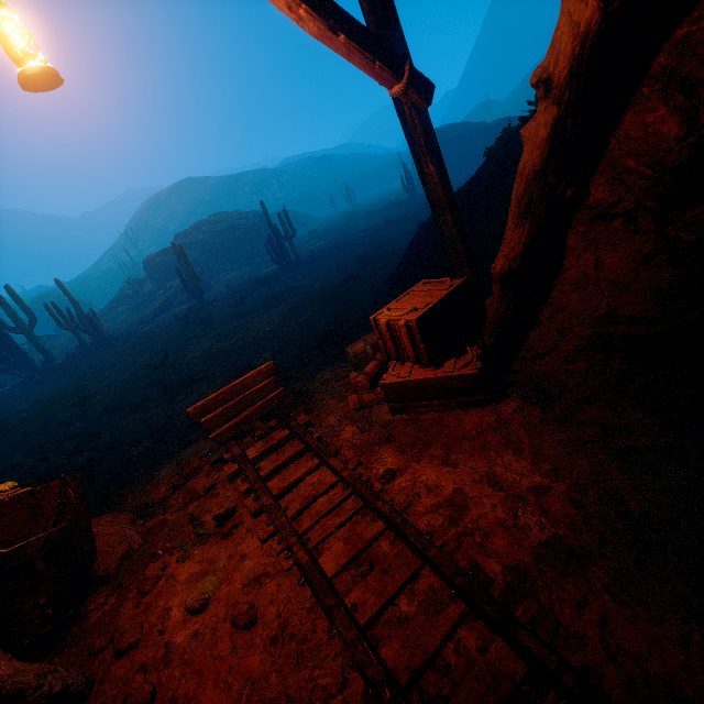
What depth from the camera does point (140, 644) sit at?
105 inches

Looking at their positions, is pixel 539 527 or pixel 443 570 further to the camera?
pixel 539 527

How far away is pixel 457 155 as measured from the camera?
113 ft

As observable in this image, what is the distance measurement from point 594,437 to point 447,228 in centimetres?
250

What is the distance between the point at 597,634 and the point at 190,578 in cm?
300

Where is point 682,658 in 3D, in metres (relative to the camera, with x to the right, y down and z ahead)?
(1.60, 1.49, 1.71)

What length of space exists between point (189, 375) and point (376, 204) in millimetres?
37698

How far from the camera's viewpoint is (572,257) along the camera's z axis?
300cm

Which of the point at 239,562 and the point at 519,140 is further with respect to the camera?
the point at 519,140

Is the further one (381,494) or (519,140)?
(519,140)

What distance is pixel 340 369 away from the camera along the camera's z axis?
6359 mm

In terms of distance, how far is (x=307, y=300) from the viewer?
1237 cm

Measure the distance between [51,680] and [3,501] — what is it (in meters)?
1.47

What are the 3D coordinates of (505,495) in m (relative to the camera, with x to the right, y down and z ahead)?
(1.21, 1.13, 2.77)

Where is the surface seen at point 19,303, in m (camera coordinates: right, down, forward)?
(-16.40, -2.41, 17.34)

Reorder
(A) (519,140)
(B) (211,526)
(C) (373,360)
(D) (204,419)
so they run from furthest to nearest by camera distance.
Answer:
(A) (519,140)
(C) (373,360)
(D) (204,419)
(B) (211,526)

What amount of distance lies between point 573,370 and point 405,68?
121 inches

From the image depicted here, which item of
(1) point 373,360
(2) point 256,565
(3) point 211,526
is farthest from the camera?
(1) point 373,360

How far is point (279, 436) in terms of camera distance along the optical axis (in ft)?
14.6

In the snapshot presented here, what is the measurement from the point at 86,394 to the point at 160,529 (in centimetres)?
1019

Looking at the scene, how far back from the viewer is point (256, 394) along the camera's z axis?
15.1 feet

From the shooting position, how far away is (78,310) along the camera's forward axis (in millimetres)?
17844

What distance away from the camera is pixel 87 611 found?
3.28 meters
